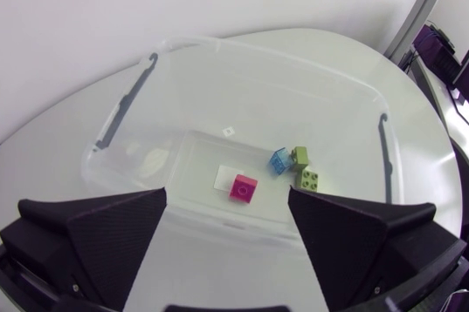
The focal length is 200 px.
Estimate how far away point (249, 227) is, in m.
0.28
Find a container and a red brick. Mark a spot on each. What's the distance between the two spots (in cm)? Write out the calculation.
Container: at (244, 53), depth ≈ 20.0 cm
Red brick: at (242, 186), depth ≈ 27.8 cm
Difference in the image plane ≈ 16.1 cm
Depth difference = 27.8 − 20.0 = 7.8 cm
Distance = √(difference in the image plane² + depth difference²) = √(16.1² + 7.8²) = 17.9 cm
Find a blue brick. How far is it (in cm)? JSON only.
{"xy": [281, 161], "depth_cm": 29.4}
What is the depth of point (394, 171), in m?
0.15
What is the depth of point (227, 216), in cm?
28.2
